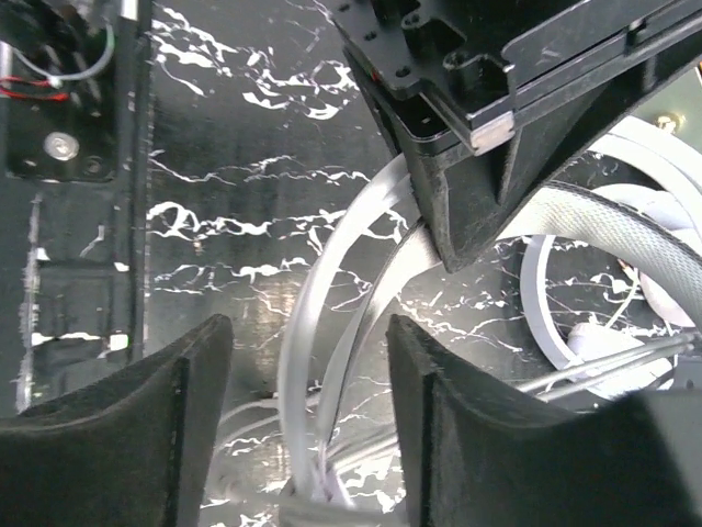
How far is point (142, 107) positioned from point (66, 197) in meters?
0.087

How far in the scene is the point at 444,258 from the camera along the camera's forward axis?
0.557 feet

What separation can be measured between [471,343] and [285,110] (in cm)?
25.7

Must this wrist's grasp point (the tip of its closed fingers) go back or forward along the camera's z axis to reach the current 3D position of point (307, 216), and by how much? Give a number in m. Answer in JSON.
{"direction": "forward", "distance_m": 0.239}

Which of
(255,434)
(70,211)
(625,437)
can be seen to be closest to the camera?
(625,437)

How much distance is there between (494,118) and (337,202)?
0.309 meters

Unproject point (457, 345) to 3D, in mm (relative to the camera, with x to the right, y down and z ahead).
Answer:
(94, 72, 425)

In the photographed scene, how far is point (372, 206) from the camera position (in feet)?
0.475

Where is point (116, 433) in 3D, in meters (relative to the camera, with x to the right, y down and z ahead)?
(-0.034, 0.024, 0.067)

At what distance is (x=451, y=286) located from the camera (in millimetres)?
427

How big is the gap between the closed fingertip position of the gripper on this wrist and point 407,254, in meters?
0.043

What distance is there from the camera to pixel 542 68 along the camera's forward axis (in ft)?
0.311

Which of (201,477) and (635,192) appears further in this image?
(635,192)

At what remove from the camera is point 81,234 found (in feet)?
1.094

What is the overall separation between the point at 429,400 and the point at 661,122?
47.1cm

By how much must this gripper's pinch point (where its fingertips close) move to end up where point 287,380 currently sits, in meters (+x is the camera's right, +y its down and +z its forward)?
(-0.005, 0.015, -0.009)

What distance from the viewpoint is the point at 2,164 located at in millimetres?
319

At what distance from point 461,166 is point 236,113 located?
11.38 inches

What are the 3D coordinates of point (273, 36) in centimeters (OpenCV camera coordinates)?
(-6.4, -18.7, 39.0)

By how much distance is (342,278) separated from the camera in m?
0.394

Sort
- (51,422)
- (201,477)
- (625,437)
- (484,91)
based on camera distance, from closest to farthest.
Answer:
(625,437), (51,422), (484,91), (201,477)

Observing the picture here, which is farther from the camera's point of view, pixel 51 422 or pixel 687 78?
pixel 687 78

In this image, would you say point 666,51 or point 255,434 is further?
point 255,434

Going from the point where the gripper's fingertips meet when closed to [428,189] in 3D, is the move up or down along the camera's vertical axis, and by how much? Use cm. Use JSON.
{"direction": "up", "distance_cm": 3.9}

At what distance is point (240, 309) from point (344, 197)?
126 mm

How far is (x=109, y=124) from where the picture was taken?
34.4 centimetres

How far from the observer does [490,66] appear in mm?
89
